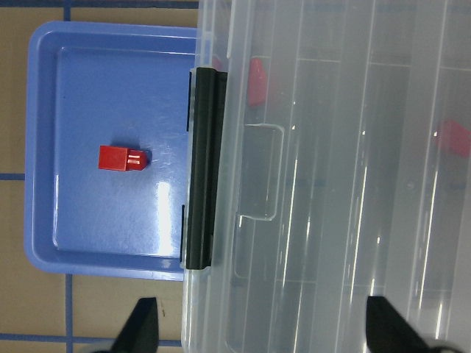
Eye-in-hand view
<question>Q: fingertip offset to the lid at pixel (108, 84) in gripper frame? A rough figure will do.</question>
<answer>Left by 19 cm; up by 15 cm; forward by 32 cm</answer>
